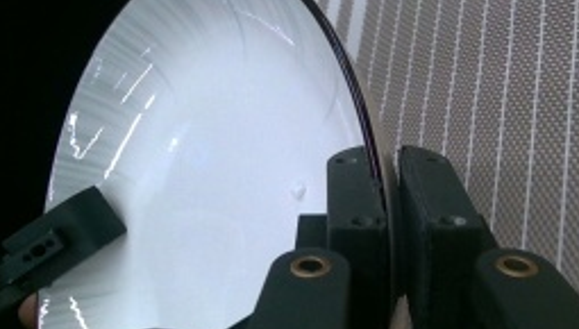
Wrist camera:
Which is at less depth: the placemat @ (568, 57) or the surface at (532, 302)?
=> The surface at (532, 302)
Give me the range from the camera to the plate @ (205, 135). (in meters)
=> 0.189 m
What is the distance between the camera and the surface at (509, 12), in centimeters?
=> 18.8 cm
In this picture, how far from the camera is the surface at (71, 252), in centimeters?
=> 19.7 cm
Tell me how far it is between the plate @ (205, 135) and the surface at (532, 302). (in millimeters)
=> 146 mm
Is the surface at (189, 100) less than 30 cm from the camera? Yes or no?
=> Yes
